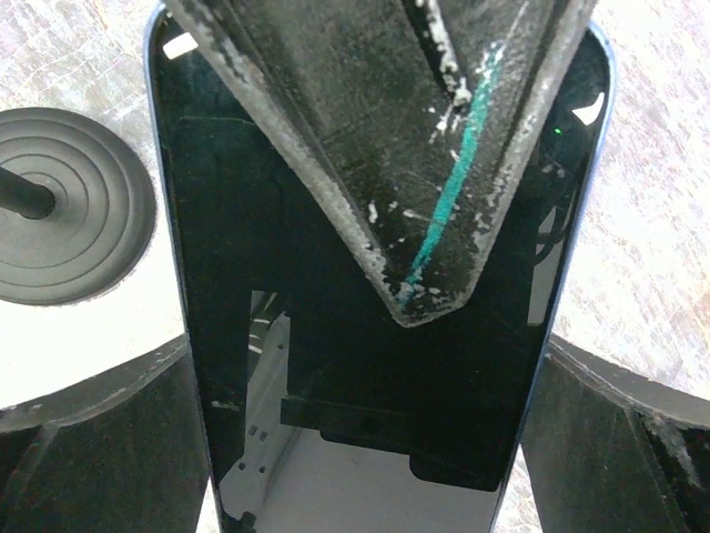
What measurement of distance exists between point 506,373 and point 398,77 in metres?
0.060

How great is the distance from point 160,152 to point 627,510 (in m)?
0.094

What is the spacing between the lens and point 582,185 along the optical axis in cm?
7.4

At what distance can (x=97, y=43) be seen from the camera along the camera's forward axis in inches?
11.58

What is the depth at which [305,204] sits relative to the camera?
79 millimetres

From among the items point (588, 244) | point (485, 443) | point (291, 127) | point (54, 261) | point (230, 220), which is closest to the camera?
point (291, 127)

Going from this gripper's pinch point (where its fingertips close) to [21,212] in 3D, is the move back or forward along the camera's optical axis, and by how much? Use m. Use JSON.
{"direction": "forward", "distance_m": 0.104}

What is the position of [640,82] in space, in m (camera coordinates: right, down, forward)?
(0.232, -0.149, 0.378)

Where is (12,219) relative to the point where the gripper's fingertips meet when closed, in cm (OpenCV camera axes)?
(-19.3, -4.3, 12.1)

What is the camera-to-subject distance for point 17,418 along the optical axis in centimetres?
7.3

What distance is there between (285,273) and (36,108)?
271 millimetres

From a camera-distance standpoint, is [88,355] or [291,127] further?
[88,355]

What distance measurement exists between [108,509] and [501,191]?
0.265 ft

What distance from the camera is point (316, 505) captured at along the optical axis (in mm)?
117

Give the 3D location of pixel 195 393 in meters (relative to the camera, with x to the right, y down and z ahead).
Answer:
(-0.033, 0.027, 0.102)

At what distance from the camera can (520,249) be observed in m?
0.079

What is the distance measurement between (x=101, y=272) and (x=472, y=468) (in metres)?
0.247

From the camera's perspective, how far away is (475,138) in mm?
64

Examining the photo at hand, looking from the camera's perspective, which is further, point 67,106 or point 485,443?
point 67,106

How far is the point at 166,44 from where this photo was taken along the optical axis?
0.224ft

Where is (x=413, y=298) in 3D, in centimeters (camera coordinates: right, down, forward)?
(0.9, 0.5, 7.7)

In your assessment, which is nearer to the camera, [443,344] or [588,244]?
[443,344]

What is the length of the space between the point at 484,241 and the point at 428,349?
2.8cm

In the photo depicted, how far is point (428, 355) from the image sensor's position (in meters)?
0.091

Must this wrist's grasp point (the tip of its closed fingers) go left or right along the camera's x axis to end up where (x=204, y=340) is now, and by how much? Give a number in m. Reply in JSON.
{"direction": "left", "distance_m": 0.033}

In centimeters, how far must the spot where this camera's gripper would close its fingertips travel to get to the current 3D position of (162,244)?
19.3

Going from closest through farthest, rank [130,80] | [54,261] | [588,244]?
1. [54,261]
2. [130,80]
3. [588,244]
